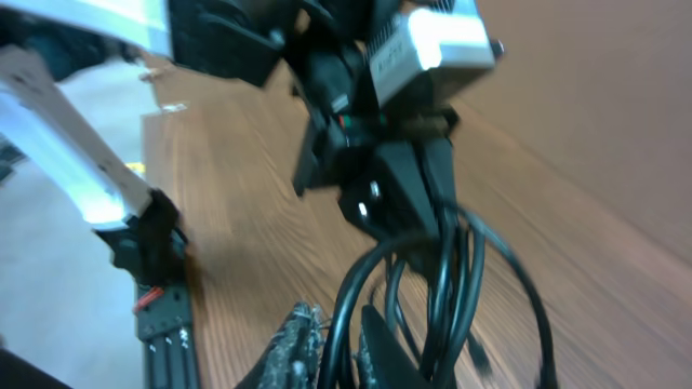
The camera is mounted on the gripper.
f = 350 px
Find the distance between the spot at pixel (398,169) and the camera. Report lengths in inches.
7.3 in.
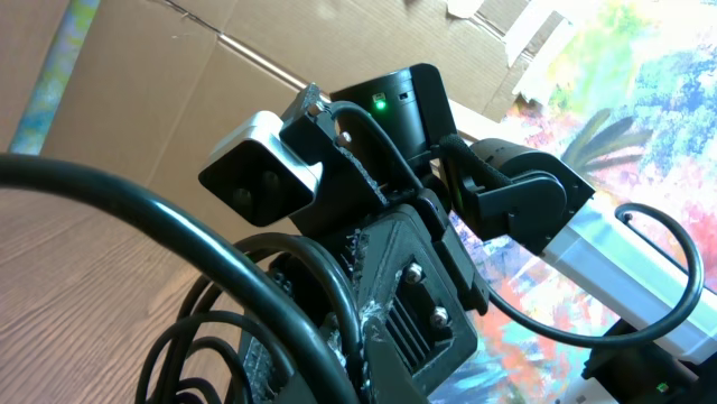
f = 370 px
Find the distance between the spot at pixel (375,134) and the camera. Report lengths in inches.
8.1 in.
